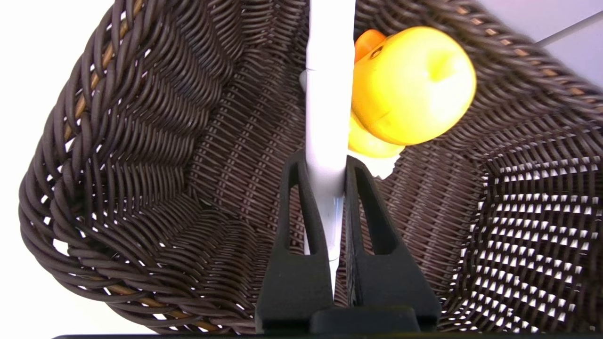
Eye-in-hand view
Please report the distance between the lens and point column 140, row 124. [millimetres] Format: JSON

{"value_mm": 150}

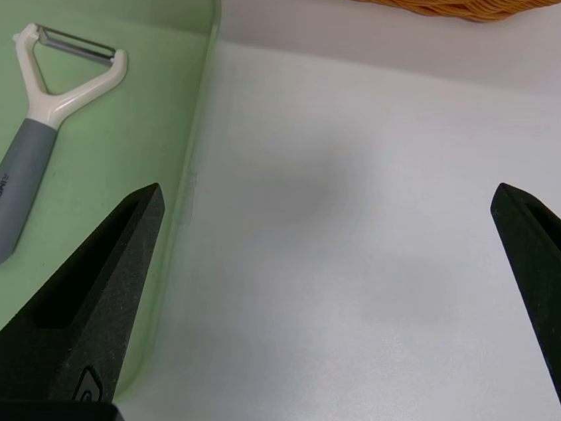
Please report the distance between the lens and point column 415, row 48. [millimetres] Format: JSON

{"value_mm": 270}

